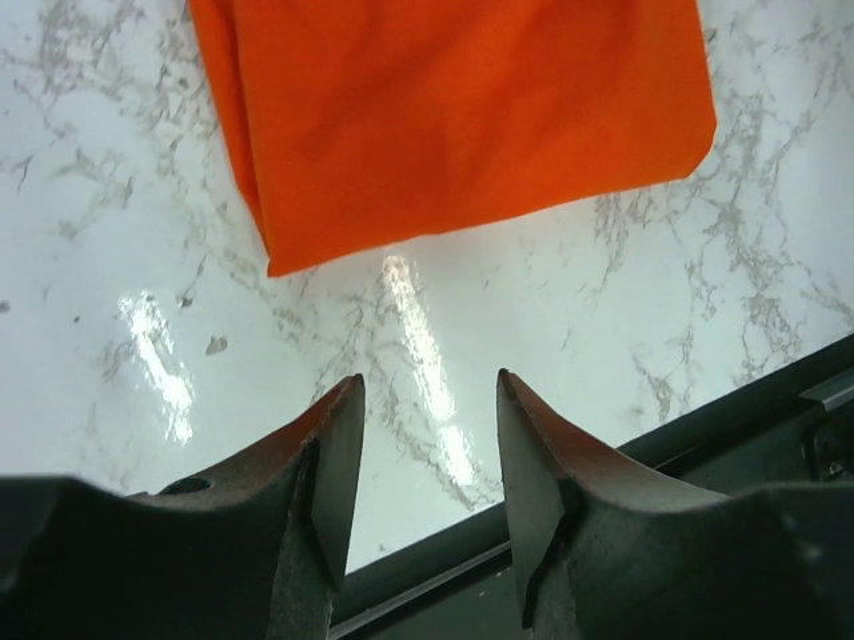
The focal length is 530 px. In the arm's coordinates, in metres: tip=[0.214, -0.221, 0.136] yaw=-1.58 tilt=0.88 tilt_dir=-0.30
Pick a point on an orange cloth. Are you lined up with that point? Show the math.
Orange cloth: at (383, 120)
Where the gripper would land if lowered straight down: (351, 346)
Gap right in the picture ≈ 0.009 m
Gap up in the picture ≈ 0.103 m
Picture right, in the arm's axes = (cos(yaw), sin(yaw)) = (cos(-1.58), sin(-1.58)) = (-0.009, -1.000)
Picture up, in the arm's axes = (-sin(yaw), cos(yaw)) = (1.000, -0.009)
Move = gap right * picture right + gap up * picture up = 0.009 * (-0.009, -1.000) + 0.103 * (1.000, -0.009) = (0.103, -0.010) m
Goal = tip + move = (0.214, -0.221) + (0.103, -0.010) = (0.317, -0.231) m
Distance to move = sqrt(0.103^2 + (-0.010)^2) = 0.103 m
Lined up (within 0.02 m)? 0.103 >= 0.02, so no
